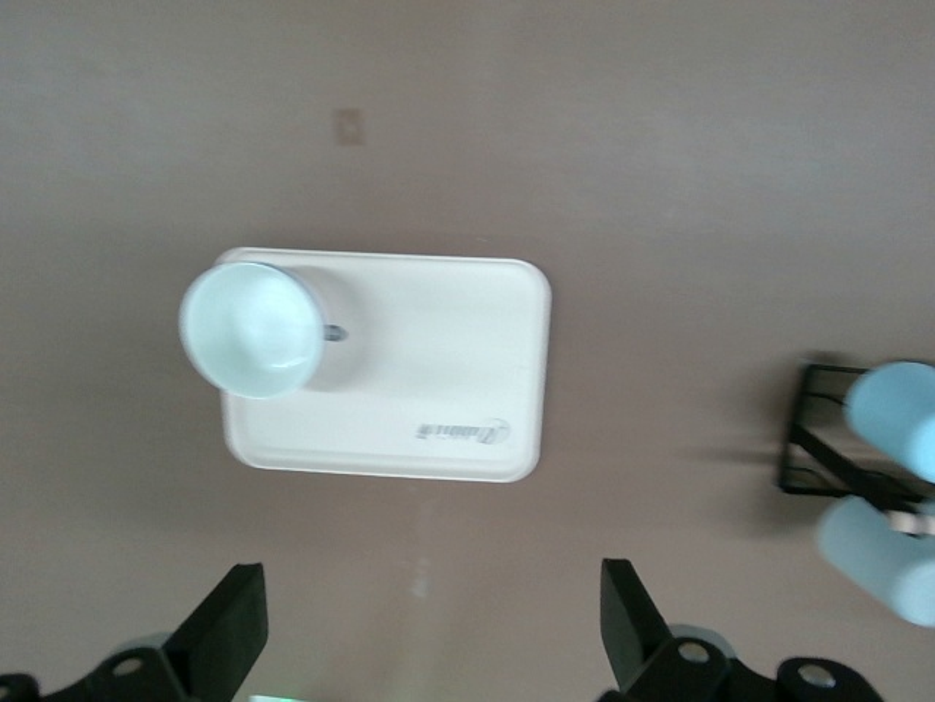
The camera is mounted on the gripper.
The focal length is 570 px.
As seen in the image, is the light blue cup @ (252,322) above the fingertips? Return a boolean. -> true
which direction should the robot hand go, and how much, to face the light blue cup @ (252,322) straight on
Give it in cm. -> 19.4 cm left and 6.3 cm up
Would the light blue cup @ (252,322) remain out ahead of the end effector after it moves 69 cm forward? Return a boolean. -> false
